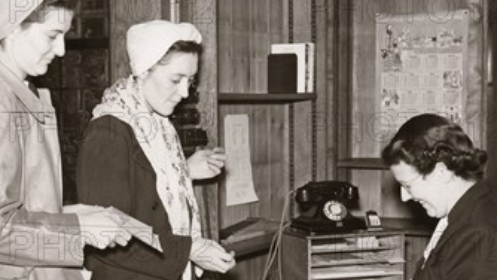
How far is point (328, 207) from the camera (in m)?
4.50
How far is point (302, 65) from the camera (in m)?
4.87
